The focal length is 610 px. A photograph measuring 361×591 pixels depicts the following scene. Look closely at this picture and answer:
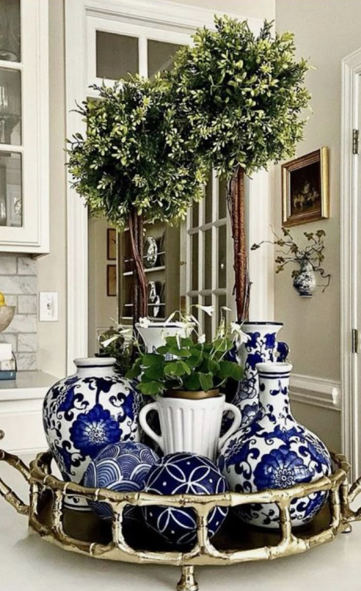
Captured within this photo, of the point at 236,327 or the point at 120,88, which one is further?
the point at 120,88

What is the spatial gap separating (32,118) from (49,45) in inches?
20.9

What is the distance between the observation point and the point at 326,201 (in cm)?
256

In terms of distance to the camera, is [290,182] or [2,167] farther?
[290,182]

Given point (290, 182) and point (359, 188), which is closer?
point (359, 188)

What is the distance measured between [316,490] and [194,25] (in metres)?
2.65

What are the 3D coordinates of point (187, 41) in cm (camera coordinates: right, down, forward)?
(3, -119, 288)

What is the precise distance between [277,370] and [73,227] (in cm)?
195

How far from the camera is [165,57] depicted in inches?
113

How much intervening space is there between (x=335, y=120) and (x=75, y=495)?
7.30ft

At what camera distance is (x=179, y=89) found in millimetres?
913

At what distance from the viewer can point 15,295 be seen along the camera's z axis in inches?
97.0

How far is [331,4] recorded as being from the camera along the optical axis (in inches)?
102

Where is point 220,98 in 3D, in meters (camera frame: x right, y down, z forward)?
(0.06, -0.28, 0.88)

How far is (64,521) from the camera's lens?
756 mm

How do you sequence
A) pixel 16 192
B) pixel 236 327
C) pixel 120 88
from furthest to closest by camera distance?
1. pixel 16 192
2. pixel 120 88
3. pixel 236 327

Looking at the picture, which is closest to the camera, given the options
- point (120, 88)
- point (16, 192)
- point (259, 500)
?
point (259, 500)

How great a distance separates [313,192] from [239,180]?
1828 mm

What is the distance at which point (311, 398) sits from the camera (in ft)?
8.73

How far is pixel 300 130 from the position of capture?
93 cm

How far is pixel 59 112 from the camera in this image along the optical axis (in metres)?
2.55

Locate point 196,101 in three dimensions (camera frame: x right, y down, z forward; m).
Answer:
(0.02, -0.28, 0.89)

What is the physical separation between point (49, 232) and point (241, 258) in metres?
1.74
